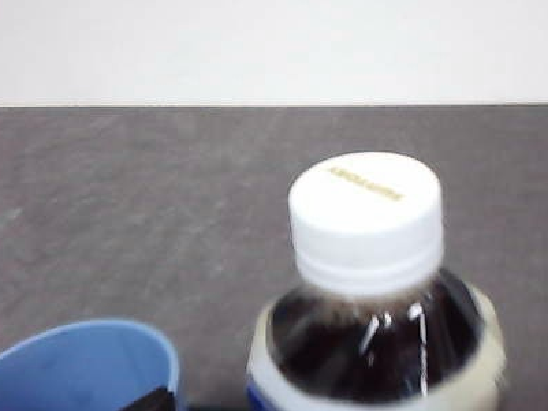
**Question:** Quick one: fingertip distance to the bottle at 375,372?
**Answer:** 7 mm.

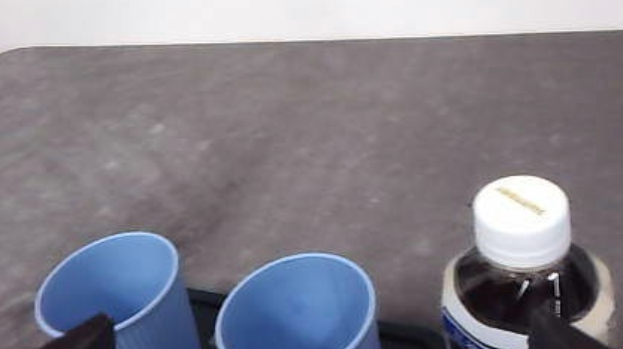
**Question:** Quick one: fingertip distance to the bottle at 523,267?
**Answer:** 119 mm.

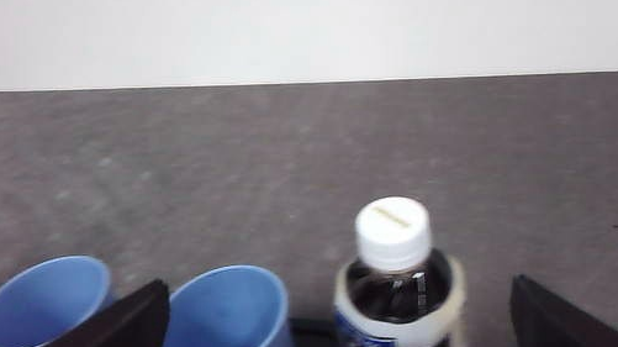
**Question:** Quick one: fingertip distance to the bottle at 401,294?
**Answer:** 119 mm.

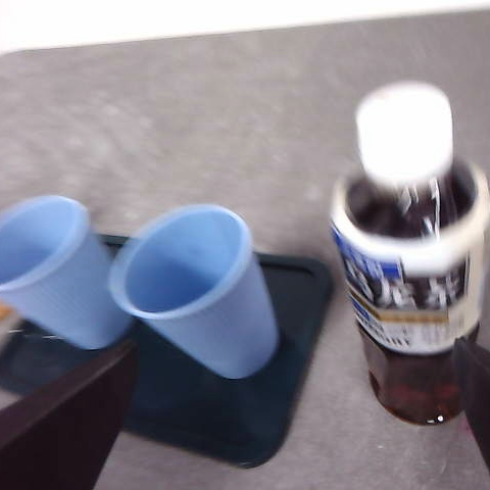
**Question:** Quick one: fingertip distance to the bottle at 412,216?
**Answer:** 64 mm.

